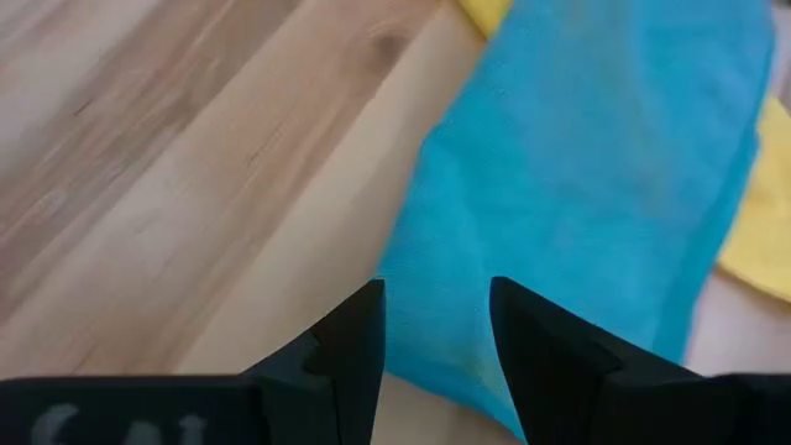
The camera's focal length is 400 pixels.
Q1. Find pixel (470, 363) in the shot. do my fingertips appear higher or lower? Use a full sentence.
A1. The fingertips are higher in the shot.

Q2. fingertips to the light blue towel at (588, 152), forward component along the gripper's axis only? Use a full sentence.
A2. Only counting the approach direction, the light blue towel at (588, 152) is forward of the fingertip plane by 8.4 cm.

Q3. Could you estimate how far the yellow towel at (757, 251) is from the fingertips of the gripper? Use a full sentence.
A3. The distance from the fingertips to the yellow towel at (757, 251) is 21.4 cm.

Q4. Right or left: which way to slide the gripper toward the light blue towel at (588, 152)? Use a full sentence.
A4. Relative to the end effector, the light blue towel at (588, 152) falls on the right.

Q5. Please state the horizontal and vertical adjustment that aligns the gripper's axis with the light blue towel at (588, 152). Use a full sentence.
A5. Aligning the claw with the light blue towel at (588, 152) in the end effector's frame takes 7.5 cm right and 2.5 cm up.

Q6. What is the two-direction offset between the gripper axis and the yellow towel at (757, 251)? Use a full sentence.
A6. The sideways and vertical offset from the gripper's axis to the yellow towel at (757, 251) is 18.5 cm right and 3.1 cm down.

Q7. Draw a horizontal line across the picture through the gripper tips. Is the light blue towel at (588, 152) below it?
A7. No.

